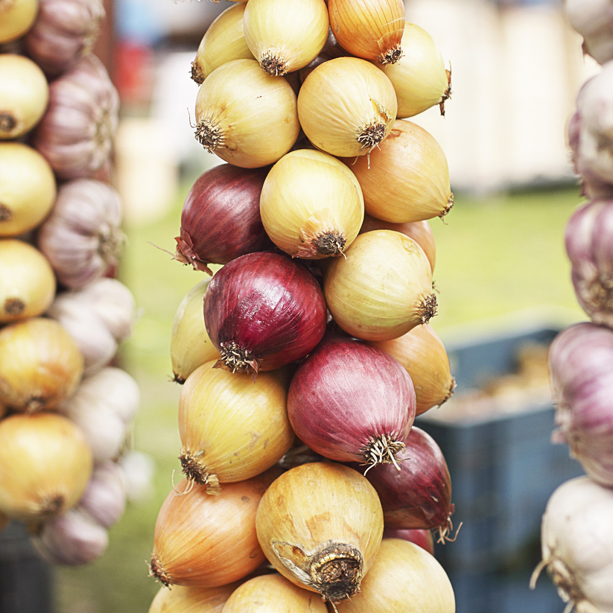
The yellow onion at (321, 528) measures 5.9 cm across.
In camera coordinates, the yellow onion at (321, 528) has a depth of 47.0 cm.
